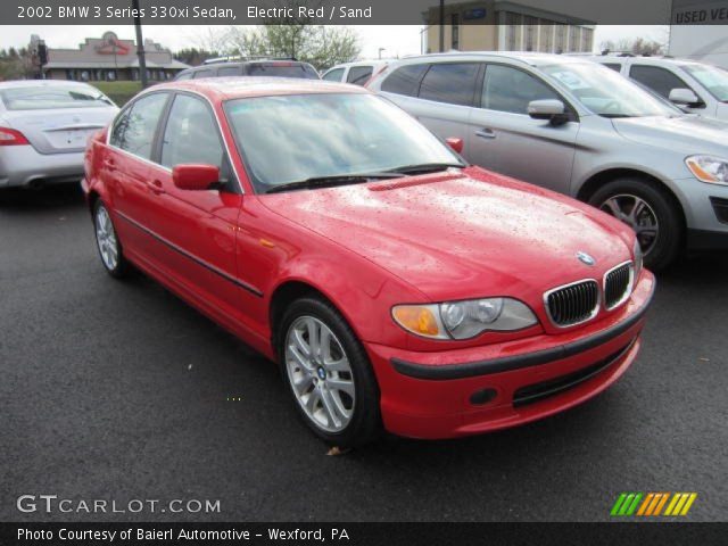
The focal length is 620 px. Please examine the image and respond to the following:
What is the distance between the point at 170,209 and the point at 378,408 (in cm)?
197

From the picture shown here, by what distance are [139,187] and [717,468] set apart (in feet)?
11.9

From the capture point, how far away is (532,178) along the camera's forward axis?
549cm

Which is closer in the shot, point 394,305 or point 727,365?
point 394,305

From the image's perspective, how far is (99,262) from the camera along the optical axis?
18.4 ft

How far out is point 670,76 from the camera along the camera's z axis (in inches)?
331

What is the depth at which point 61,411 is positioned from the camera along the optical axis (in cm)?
312

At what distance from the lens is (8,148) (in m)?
7.27

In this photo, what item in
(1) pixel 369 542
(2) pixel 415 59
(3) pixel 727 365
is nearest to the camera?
(1) pixel 369 542

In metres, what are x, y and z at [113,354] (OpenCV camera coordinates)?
(-1.52, 0.49, 3.74)

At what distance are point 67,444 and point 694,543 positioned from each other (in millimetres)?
2625

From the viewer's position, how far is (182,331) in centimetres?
405

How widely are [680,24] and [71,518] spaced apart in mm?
15382

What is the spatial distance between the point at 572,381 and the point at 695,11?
13.9 m

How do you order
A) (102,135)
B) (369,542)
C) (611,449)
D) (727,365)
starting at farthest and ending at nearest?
(102,135) > (727,365) > (611,449) > (369,542)

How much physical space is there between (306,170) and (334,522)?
5.85 ft

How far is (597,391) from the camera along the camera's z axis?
266cm

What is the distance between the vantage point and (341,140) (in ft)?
11.7

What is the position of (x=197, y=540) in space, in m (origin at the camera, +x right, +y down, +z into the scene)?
(-0.62, 1.00, 2.29)

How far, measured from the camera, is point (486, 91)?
235 inches

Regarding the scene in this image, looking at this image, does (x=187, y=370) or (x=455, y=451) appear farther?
(x=187, y=370)

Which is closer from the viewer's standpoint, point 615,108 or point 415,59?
point 615,108

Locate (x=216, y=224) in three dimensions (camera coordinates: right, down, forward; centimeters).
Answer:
(-78, -26, 327)
